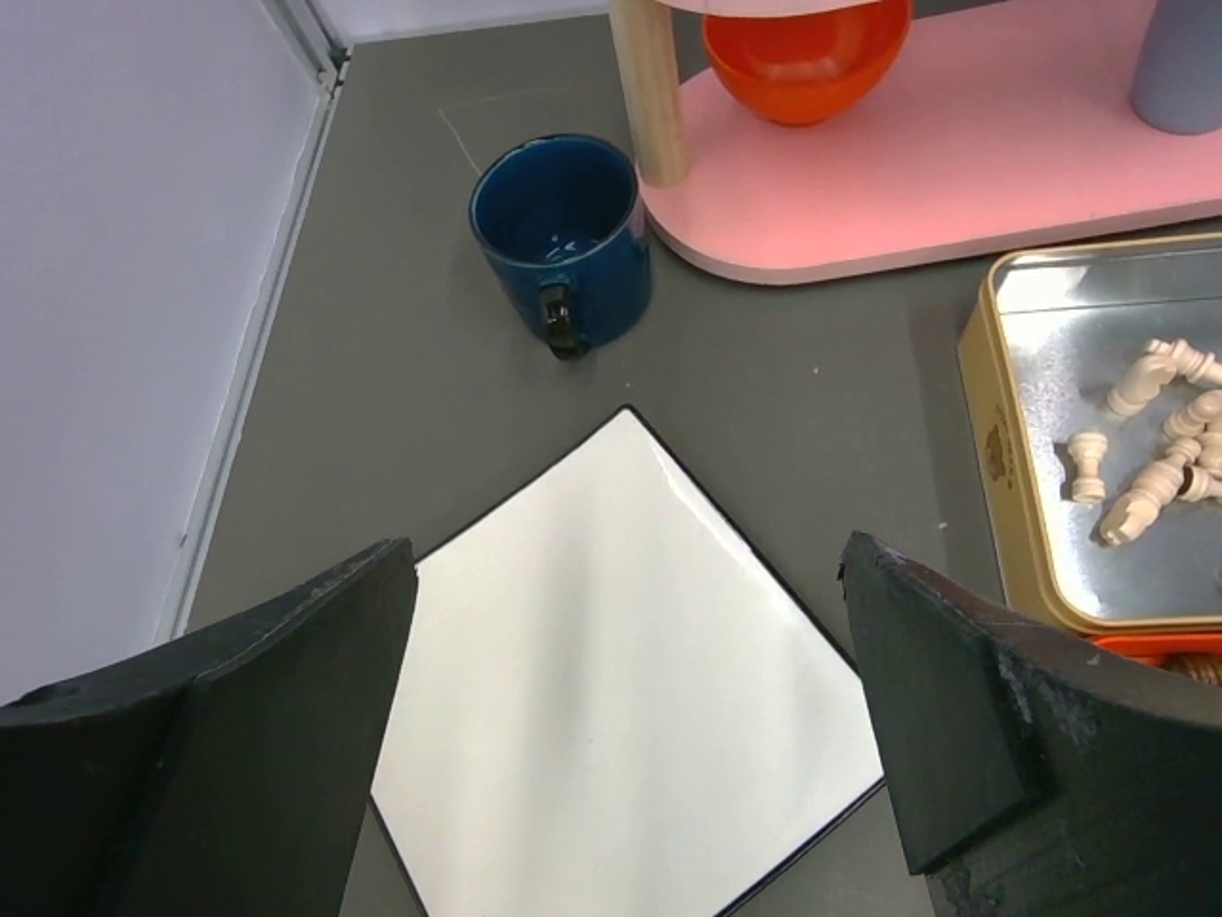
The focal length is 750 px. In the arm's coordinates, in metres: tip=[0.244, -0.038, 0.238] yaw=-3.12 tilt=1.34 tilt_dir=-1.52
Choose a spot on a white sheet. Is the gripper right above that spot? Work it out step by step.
White sheet: pixel (611, 746)
Where the gripper would land: (699, 712)
Offset right in the image ≈ -0.040 m
Offset up in the image ≈ -0.014 m
Image right, in the arm's axes = (cos(yaw), sin(yaw)) = (cos(-3.12), sin(-3.12)) = (-1.000, -0.022)
Image up, in the arm's axes = (-sin(yaw), cos(yaw)) = (0.022, -1.000)
Move = offset right * image right + offset up * image up = -0.040 * (-1.000, -0.022) + (-0.014) * (0.022, -1.000) = (0.040, 0.015) m
Target = tip + move = (0.244, -0.038) + (0.040, 0.015) = (0.284, -0.023) m
Distance to move = sqrt(0.040^2 + 0.015^2) = 0.043 m
Lined up (within 0.02 m)? 0.043 >= 0.02, so no
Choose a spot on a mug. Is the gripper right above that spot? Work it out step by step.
Mug: pixel (560, 218)
Where the gripper would land: (699, 712)
Offset right in the image ≈ -0.066 m
Offset up in the image ≈ 0.272 m
Image right, in the arm's axes = (cos(yaw), sin(yaw)) = (cos(-3.12), sin(-3.12)) = (-1.000, -0.022)
Image up, in the arm's axes = (-sin(yaw), cos(yaw)) = (0.022, -1.000)
Move = offset right * image right + offset up * image up = -0.066 * (-1.000, -0.022) + 0.272 * (0.022, -1.000) = (0.072, -0.271) m
Target = tip + move = (0.244, -0.038) + (0.072, -0.271) = (0.316, -0.309) m
Distance to move = sqrt(0.072^2 + (-0.271)^2) = 0.280 m
Lined up (within 0.02 m)? 0.280 >= 0.02, so no
